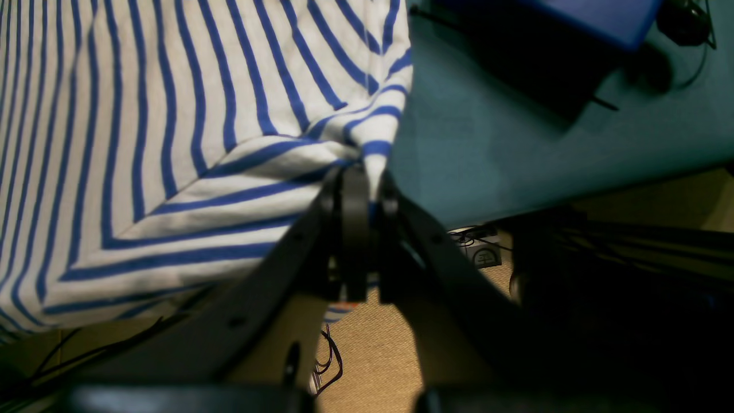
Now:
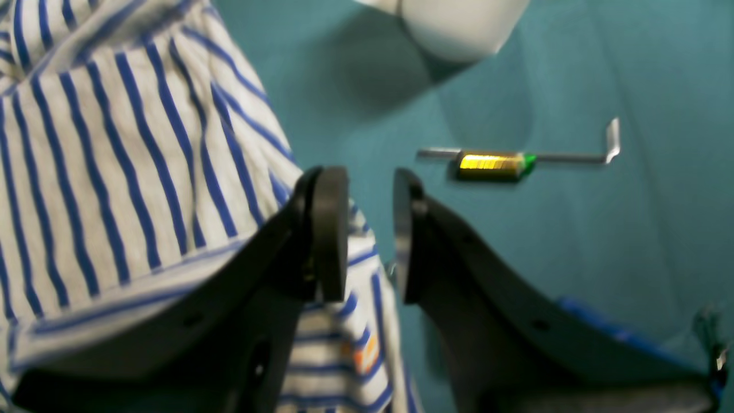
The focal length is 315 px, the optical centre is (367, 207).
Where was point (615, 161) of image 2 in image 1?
out of view
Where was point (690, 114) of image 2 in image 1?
out of view
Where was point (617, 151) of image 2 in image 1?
out of view
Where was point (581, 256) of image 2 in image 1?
out of view
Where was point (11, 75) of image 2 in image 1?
out of view
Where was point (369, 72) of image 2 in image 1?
out of view
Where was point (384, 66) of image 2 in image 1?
out of view
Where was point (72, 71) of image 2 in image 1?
out of view
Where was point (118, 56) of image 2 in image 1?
out of view
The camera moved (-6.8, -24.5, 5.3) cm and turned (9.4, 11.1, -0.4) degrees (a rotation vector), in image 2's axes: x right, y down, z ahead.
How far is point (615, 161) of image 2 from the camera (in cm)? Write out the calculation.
Match in image 1: out of view, so can't triangulate
Depth by eye ≈ 22.5 cm
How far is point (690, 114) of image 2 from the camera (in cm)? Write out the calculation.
Match in image 1: out of view, so can't triangulate
Depth by eye ≈ 23.8 cm
